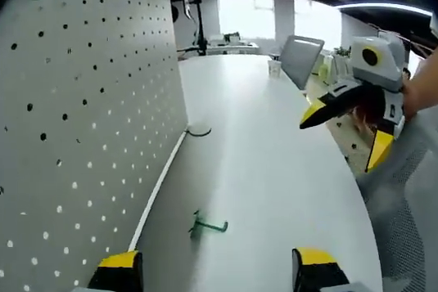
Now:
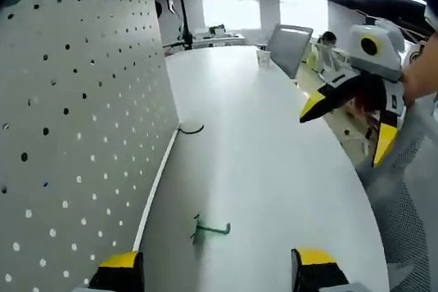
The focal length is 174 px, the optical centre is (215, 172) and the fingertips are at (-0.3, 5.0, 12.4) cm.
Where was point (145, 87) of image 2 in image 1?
[158, 88]
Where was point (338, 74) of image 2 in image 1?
[340, 84]
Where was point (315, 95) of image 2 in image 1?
[316, 103]
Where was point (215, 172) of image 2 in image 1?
[219, 173]
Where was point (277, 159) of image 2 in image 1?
[279, 164]
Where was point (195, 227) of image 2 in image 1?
[194, 222]
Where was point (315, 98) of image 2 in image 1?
[316, 106]
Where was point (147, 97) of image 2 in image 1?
[159, 98]
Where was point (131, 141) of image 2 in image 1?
[140, 139]
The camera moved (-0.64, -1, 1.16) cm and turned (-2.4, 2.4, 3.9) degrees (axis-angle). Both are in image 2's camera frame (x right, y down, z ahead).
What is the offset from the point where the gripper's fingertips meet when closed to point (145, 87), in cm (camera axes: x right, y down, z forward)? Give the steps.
In image 1: (158, 88)
Lens distortion: too large to triangulate
Depth by eye ≈ 21.6 cm
Right of the camera ≈ -10.3 cm
Down from the camera ≈ -12.4 cm
From the fingertips = (right, down, depth) - fingertips = (-10.3, -12.4, 21.6) - (-0.3, 5.0, 12.4) = (-10.0, -17.4, 9.2) cm
Between the fingers? no
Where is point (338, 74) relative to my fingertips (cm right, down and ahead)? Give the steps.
In image 1: (340, 84)
Lens distortion: too large to triangulate
Depth by eye ≈ 16.6 cm
Right of the camera ≈ 17.0 cm
Down from the camera ≈ -13.5 cm
From the fingertips = (right, down, depth) - fingertips = (17.0, -13.5, 16.6) - (-0.3, 5.0, 12.4) = (17.3, -18.5, 4.2) cm
Between the fingers? no
